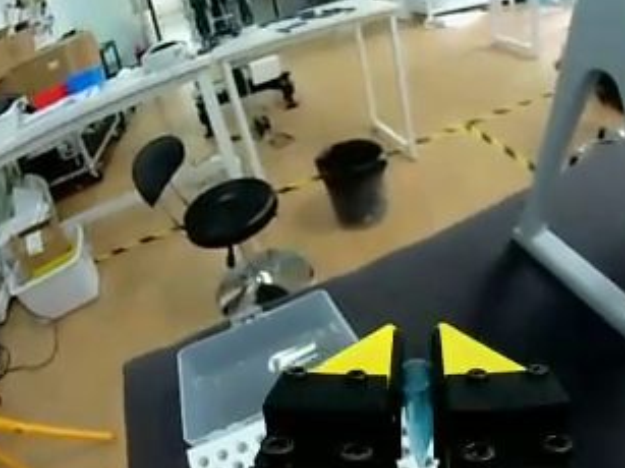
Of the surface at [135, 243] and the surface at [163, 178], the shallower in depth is the surface at [163, 178].
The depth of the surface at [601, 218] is 0.36 m.
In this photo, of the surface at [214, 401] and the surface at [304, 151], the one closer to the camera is the surface at [214, 401].
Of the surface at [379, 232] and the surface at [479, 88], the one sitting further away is the surface at [479, 88].
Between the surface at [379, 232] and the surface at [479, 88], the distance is 1.44 m.
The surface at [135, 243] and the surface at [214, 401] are 1.89 m apart.
